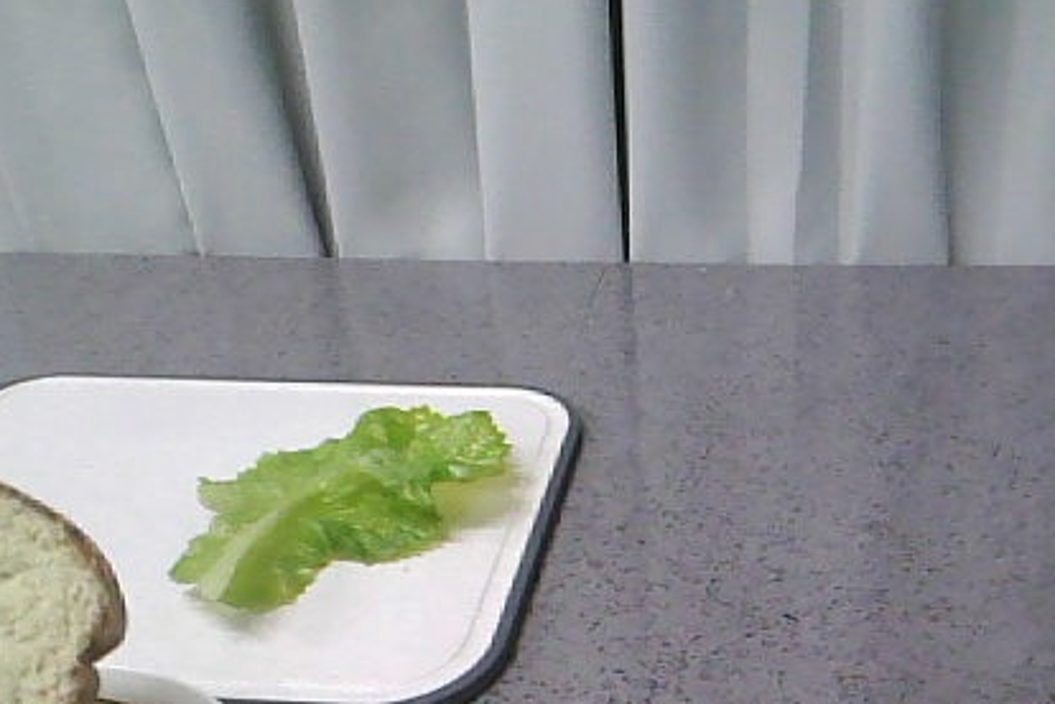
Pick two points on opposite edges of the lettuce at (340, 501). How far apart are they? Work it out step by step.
Real size ≈ 14.5 cm
Edges: (171, 567), (504, 439)
Size in the image = √((504 - 171)² + (567 - 439)²) = 357 px
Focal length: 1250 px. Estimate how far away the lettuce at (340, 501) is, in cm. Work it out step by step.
Distance from the camera = focal length · real size / size in the image = 1250 · 14.5 / 357 = 50.8 cm
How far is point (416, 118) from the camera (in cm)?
77.0
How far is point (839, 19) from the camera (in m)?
0.715
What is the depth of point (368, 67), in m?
0.750
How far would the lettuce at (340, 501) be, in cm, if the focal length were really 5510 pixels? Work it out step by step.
Distance from the camera = focal length · real size / size in the image = 5510 · 14.5 / 357 = 223.8 cm
